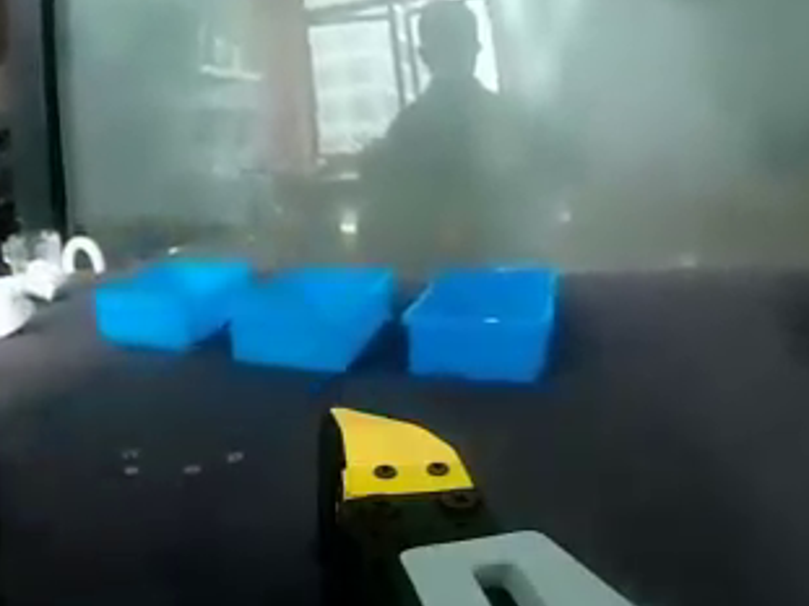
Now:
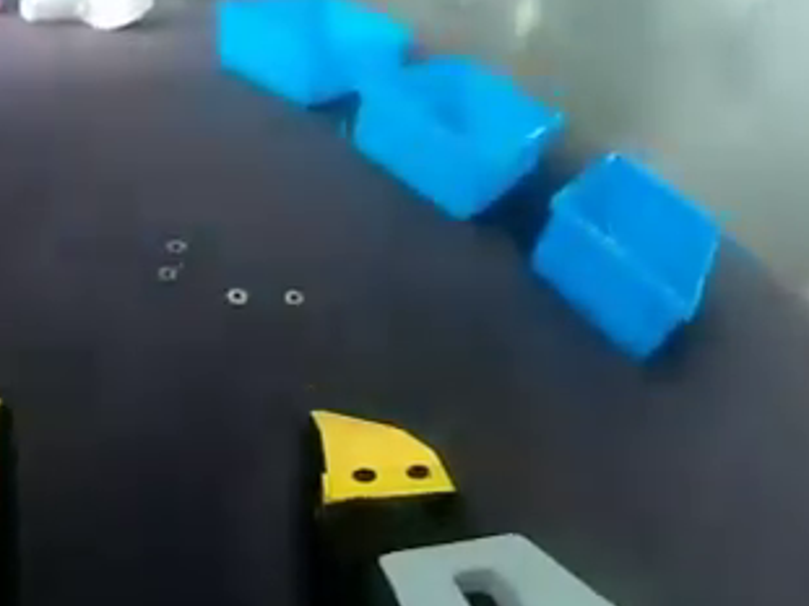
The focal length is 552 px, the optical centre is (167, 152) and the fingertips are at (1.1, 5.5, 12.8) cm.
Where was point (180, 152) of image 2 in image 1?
[104, 400]
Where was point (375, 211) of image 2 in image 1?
[273, 390]
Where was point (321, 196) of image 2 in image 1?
[226, 394]
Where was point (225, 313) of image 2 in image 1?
[185, 479]
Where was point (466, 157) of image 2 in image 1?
[329, 324]
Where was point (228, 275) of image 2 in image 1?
[179, 457]
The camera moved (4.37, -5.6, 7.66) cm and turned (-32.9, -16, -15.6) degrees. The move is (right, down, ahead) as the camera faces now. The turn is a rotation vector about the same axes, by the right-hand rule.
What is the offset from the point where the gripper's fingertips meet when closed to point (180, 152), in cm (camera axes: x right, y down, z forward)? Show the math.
Match in image 1: (104, 400)
Lens distortion: too large to triangulate
Depth ≈ 36.2 cm
Right of the camera = (x - centre x) * depth / focal length = (180 - 167) * 36.2 / 552 = 0.9 cm
Down from the camera = (y - centre y) * depth / focal length = (152 - 152) * 36.2 / 552 = 0.0 cm
Offset = (right, down, depth) - fingertips = (0.9, 0.0, 36.2) - (1.1, 5.5, 12.8) = (-0.2, -5.5, 23.4) cm
Between the fingers? no
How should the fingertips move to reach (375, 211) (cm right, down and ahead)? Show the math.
Match in image 1: (273, 390)
Lens distortion: too large to triangulate
Depth ≈ 32.7 cm
Right of the camera ≈ 13.1 cm
Down from the camera ≈ 3.7 cm
Offset = (right, down, depth) - fingertips = (13.1, 3.7, 32.7) - (1.1, 5.5, 12.8) = (12.0, -1.8, 19.9) cm
Between the fingers? no
